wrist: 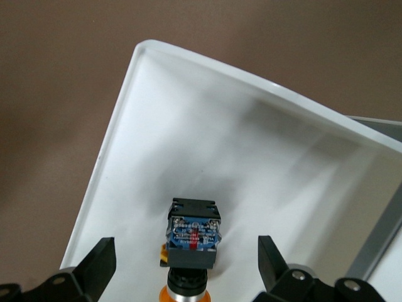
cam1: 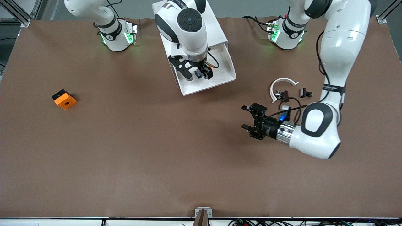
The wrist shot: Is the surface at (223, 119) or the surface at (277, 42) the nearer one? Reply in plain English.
I'd say the surface at (223, 119).

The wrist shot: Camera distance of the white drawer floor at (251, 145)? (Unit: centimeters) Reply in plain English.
The camera is 17.9 cm from the white drawer floor at (251, 145).

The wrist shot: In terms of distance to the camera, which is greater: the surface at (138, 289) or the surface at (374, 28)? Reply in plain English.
It's the surface at (374, 28).

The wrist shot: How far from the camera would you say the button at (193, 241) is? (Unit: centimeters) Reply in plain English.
Maybe 16.0 cm.

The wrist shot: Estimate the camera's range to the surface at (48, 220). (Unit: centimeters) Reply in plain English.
39.7 cm.

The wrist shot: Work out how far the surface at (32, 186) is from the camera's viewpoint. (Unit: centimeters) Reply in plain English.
38.3 cm.

